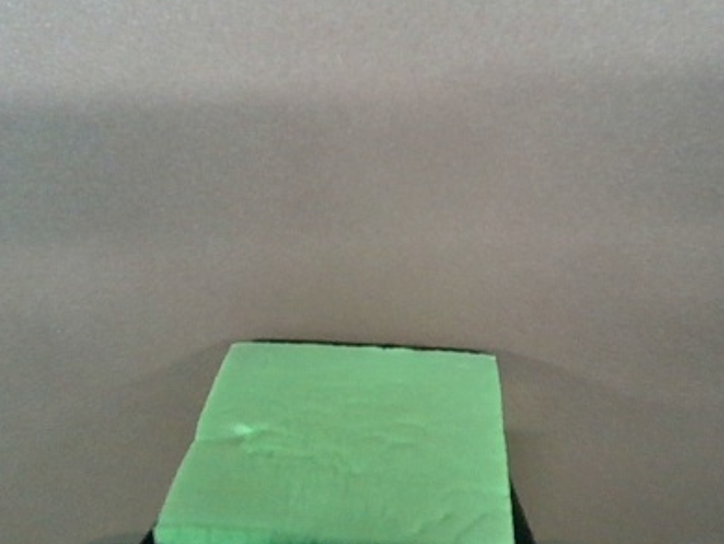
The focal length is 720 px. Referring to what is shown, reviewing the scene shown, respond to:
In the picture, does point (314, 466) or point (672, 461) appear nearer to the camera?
point (314, 466)

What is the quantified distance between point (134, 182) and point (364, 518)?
0.088m

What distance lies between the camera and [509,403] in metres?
0.169

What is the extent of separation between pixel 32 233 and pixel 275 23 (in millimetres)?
74

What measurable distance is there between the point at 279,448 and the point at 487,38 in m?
0.090

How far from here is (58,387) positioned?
0.180m

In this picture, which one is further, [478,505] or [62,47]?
[62,47]

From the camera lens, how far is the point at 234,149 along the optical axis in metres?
0.156

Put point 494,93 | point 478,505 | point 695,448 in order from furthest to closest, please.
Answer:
point 695,448, point 494,93, point 478,505

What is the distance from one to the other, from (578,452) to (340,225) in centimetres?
7.9

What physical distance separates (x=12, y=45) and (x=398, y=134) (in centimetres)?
8.4

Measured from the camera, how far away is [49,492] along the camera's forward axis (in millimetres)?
191

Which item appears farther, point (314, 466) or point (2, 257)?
point (2, 257)

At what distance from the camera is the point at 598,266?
6.14 inches

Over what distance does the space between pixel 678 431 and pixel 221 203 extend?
11.8cm

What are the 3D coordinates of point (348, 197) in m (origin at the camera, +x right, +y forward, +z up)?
(-0.003, 0.157, 0.016)

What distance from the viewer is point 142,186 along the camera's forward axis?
6.33 inches

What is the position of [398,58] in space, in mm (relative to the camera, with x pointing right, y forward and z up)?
(7, 146, 44)

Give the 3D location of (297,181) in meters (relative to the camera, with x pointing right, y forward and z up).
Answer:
(-0.014, 0.157, 0.020)

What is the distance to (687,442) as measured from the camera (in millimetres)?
168

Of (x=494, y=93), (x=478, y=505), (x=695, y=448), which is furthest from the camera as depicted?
(x=695, y=448)

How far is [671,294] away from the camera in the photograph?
0.513 ft

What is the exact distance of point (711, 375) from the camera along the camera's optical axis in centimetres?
16.1
